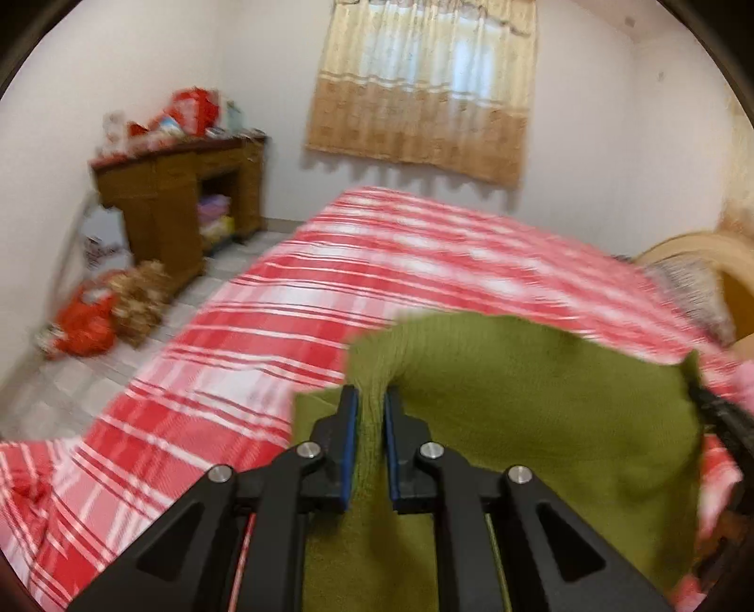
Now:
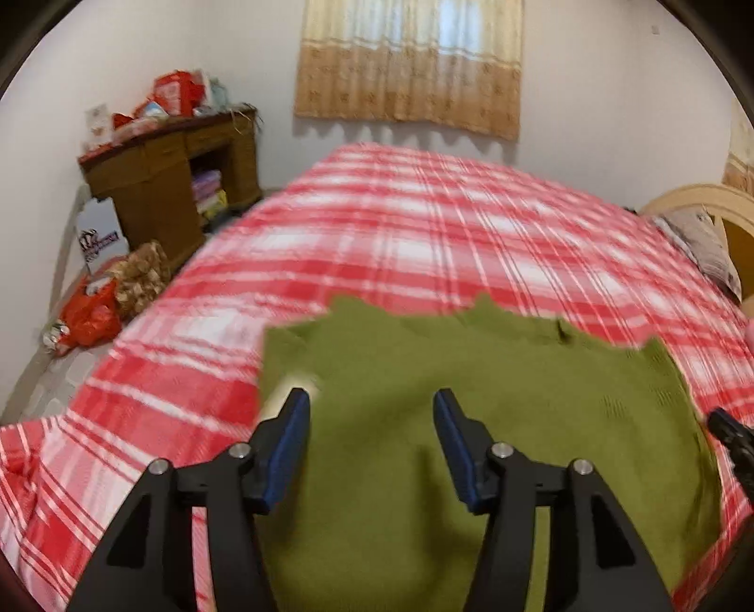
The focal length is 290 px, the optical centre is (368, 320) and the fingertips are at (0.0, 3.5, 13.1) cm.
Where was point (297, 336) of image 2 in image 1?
[324, 401]
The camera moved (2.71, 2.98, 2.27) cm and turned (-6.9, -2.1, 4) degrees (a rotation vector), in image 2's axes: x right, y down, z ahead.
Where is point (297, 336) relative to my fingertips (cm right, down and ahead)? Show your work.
Match in image 1: (324, 401)
Lens distortion: small
Without the rotation = (324, 401) rotated by (6.9, 2.1, -4) degrees = (340, 367)
Disparity in x = 340 - 297 = 43 px
Pixels from centre = 340 - 368 = -28 px
Depth = (focal length * move right - pixels from centre * move ahead) / disparity = (290 * 2.71 - (-28) * 2.27) / 43 = (785.9 - (-63.56)) / 43 = 849.46 / 43 = 19.8 cm
Right of the camera ~ -5.0 cm
Down from the camera ~ 1.1 cm
Offset = (right, down, depth) - fingertips = (-5.0, 1.1, 19.8) - (0.0, 3.5, 13.1) = (-5.0, -2.4, 6.7) cm
Between the fingers? no
